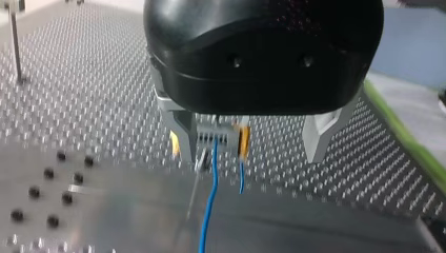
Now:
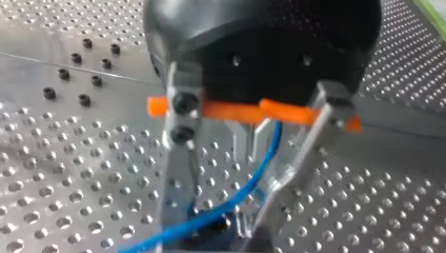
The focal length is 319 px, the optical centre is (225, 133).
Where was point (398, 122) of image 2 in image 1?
[359, 229]
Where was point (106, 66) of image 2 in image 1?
[78, 180]
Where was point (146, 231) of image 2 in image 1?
out of view
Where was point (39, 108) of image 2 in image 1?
[4, 231]
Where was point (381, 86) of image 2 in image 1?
[341, 189]
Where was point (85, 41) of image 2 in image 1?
[59, 155]
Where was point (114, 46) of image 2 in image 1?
[87, 159]
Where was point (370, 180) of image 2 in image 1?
out of view
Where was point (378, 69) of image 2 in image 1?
[338, 170]
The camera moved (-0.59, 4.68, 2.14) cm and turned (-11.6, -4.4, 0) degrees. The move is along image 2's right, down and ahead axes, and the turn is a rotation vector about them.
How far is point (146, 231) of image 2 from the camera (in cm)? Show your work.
Match in image 1: out of view, so can't triangulate
Depth by eye ≈ 21.0 cm
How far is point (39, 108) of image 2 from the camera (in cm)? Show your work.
Match in image 1: (4, 231)
Lens distortion: small
With the camera's turn undone = (4, 231) rotated by (11.6, 4.4, 0) degrees = (46, 161)
Shift in y = 161 - 108 = 53 px
Pixels from centre = 161 - 133 = 28 px
Depth = (focal length × move down - pixels from centre × move ahead) / shift = (319 × 4.68 - 28 × 2.14) / 53 = (1492.92 - 59.92) / 53 = 1433 / 53 = 27.0 cm
